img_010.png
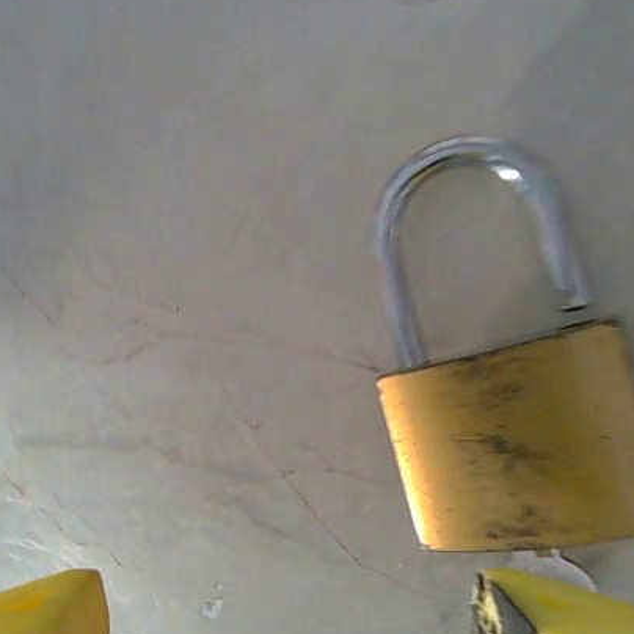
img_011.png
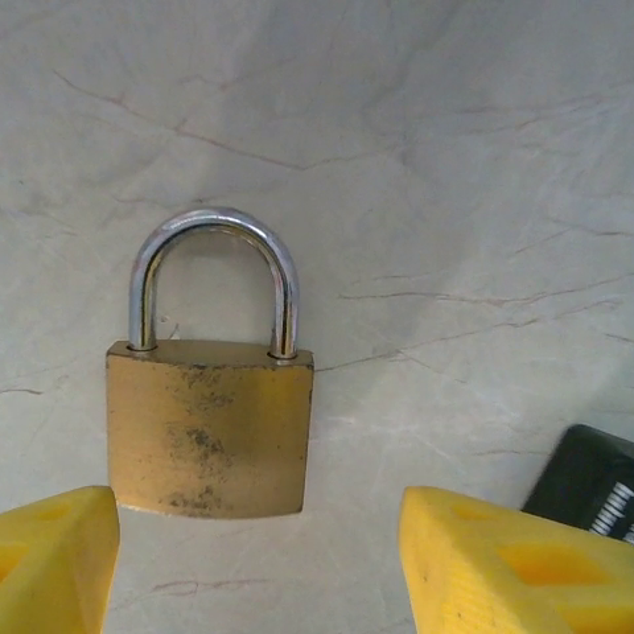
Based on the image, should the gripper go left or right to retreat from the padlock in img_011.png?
Right
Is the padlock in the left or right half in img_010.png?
Right
